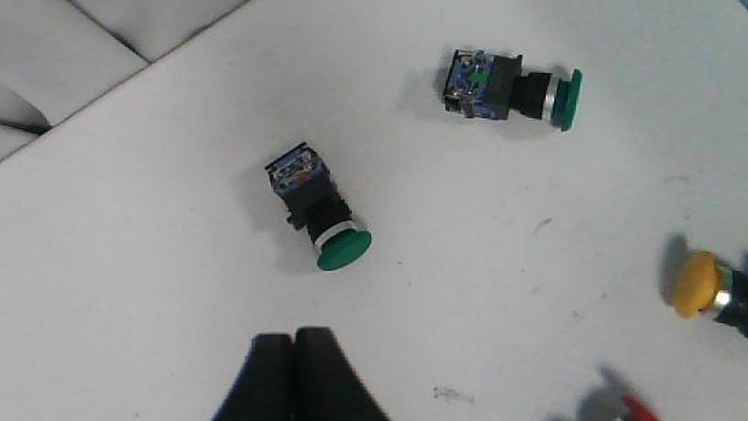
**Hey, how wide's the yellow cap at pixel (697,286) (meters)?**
Close to 0.023 meters.

